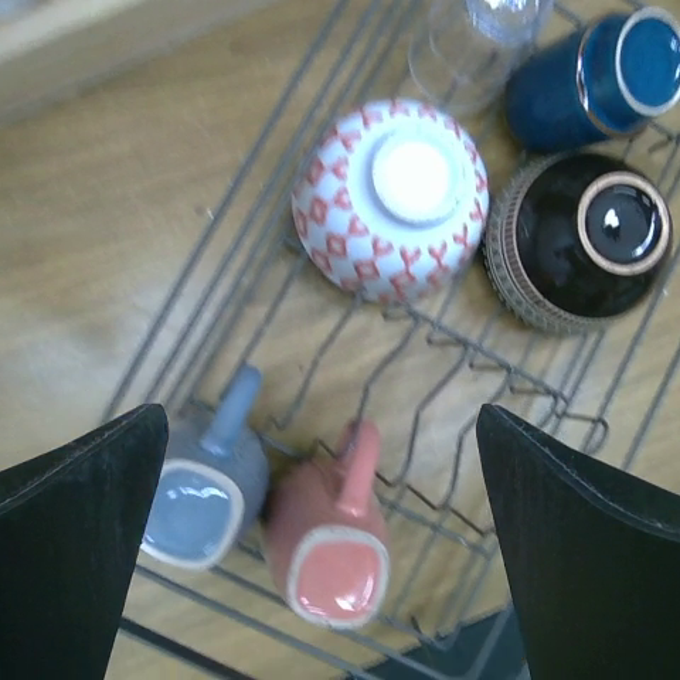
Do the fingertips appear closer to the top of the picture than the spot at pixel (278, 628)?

Yes.

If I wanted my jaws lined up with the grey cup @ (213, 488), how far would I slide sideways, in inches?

1.9 left

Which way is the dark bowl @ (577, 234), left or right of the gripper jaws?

right

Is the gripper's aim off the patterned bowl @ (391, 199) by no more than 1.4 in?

No.

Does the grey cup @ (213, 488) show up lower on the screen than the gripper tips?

Yes.

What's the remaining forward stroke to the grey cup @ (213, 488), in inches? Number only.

0.8

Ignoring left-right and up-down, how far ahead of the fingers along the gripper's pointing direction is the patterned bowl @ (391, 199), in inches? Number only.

6.0

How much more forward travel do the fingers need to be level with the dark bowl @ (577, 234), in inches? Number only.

5.8

